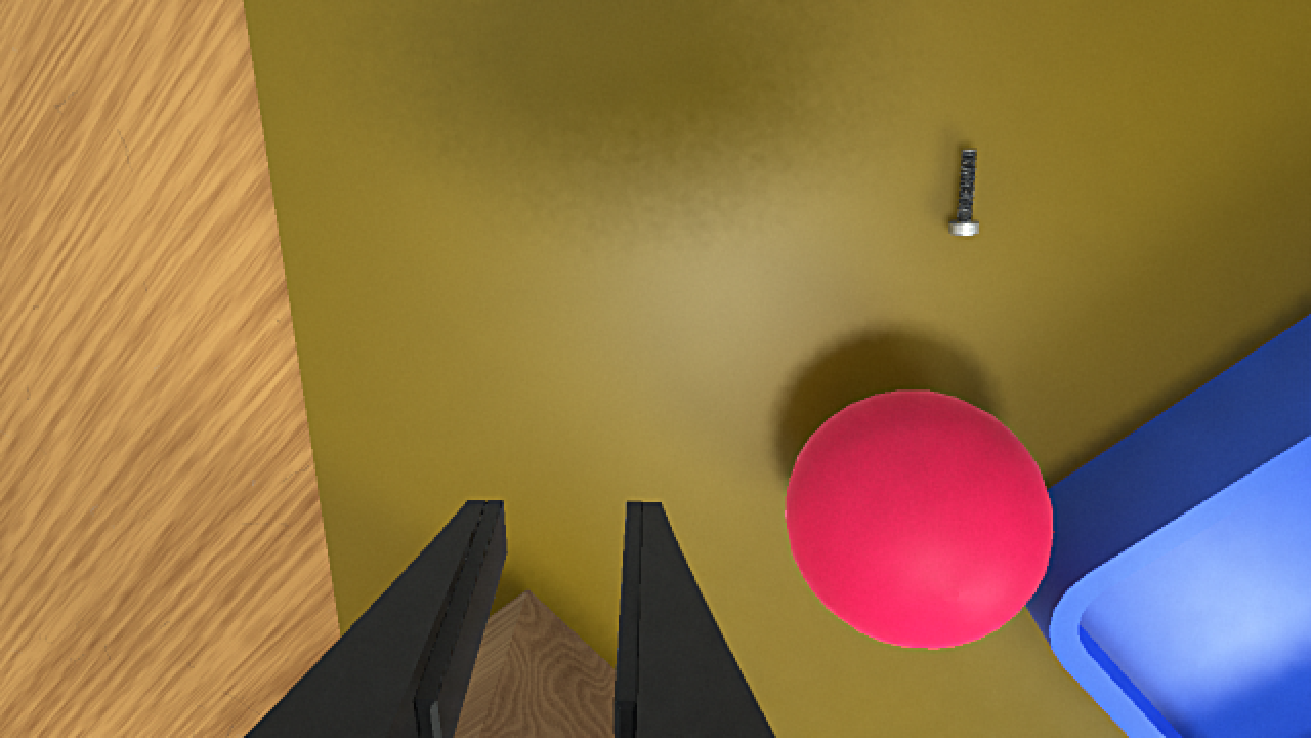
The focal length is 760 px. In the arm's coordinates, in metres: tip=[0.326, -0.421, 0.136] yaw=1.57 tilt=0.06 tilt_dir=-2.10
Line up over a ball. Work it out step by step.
Ball: pixel (918, 519)
Spot straight below the gripper: (643, 265)
Offset right in the picture ≈ 0.066 m
Offset up in the picture ≈ -0.041 m
Picture right, in the arm's axes = (cos(yaw), sin(yaw)) = (cos(1.57), sin(1.57)) = (0.001, 1.000)
Picture up, in the arm's axes = (-sin(yaw), cos(yaw)) = (-1.000, 0.001)
Move = offset right · picture right + offset up · picture up = 0.066 · (0.001, 1.000) + (-0.041) · (-1.000, 0.001) = (0.041, 0.066) m
Target = tip + move = (0.326, -0.421) + (0.041, 0.066) = (0.367, -0.355) m
Distance to move = √(0.041² + 0.066²) = 0.078 m
Lined up before moving (within 0.02 m)? 0.078 ≥ 0.02, so no
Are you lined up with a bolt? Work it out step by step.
Bolt: pixel (965, 197)
Spot straight below the gripper: (643, 265)
Offset right in the picture ≈ 0.085 m
Offset up in the picture ≈ 0.022 m
Picture right, in the arm's axes = (cos(yaw), sin(yaw)) = (cos(1.57), sin(1.57)) = (0.001, 1.000)
Picture up, in the arm's axes = (-sin(yaw), cos(yaw)) = (-1.000, 0.001)
Move = offset right · picture right + offset up · picture up = 0.085 · (0.001, 1.000) + 0.022 · (-1.000, 0.001) = (-0.022, 0.085) m
Target = tip + move = (0.326, -0.421) + (-0.022, 0.085) = (0.304, -0.336) m
Distance to move = √((-0.022)² + 0.085²) = 0.088 m
Lined up (within 0.02 m)? 0.088 ≥ 0.02, so no
